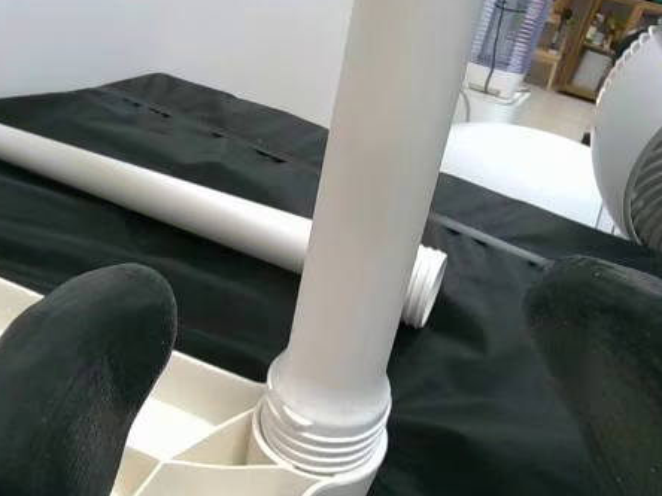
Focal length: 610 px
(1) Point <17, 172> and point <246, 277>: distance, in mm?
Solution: 169 millimeters.
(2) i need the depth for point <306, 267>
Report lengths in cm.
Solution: 20.6 centimeters.
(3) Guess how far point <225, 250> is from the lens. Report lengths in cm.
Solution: 35.2 centimeters.
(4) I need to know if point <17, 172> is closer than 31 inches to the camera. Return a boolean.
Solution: True
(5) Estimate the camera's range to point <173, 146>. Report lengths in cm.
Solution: 44.4 centimeters.
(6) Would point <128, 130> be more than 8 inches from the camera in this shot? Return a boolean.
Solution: True
